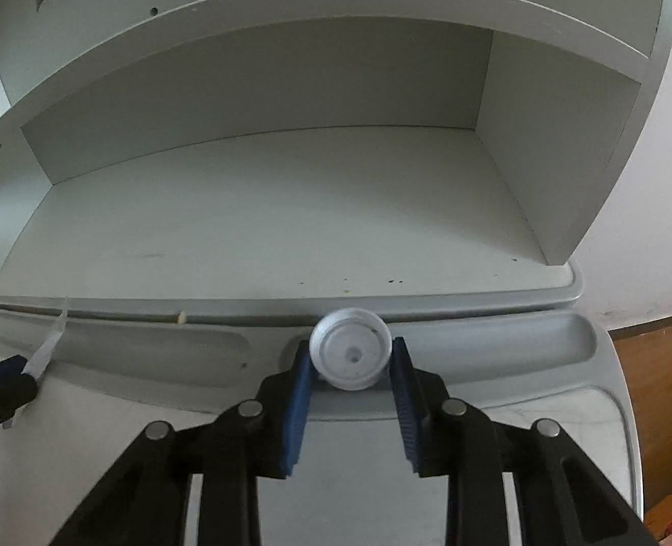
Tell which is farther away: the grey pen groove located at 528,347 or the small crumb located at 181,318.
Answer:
The small crumb
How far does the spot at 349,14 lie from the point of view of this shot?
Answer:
Approx. 6.6 cm
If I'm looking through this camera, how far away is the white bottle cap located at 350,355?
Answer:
Approx. 12.1 cm
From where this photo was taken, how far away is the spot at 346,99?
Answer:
Approx. 21.8 cm
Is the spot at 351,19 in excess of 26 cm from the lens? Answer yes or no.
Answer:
No
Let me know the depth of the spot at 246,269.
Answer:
Approx. 17.3 cm
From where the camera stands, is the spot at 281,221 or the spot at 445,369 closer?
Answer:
The spot at 445,369
